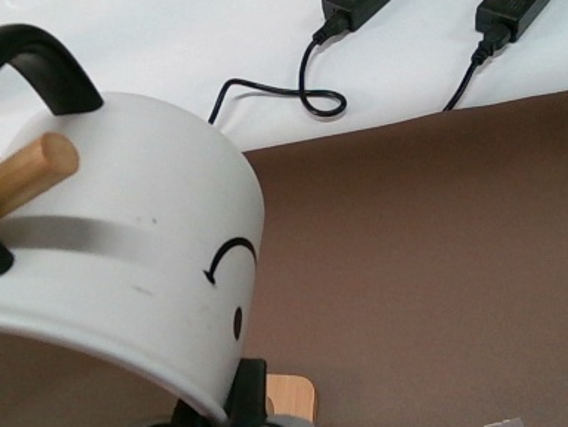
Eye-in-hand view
Out of the spot at (251,200) and the spot at (343,402), closest to the camera is the spot at (251,200).
Between the spot at (219,405) and the spot at (530,336), the one more in the foreground is the spot at (219,405).
The depth gap between the spot at (40,417) and the farther spot at (553,268) is 25.2 centimetres.
The estimated depth of the spot at (136,269) from the camera is 12.3 centimetres.
Going straight from the spot at (530,336) to the spot at (343,402) covers 13.7 centimetres.
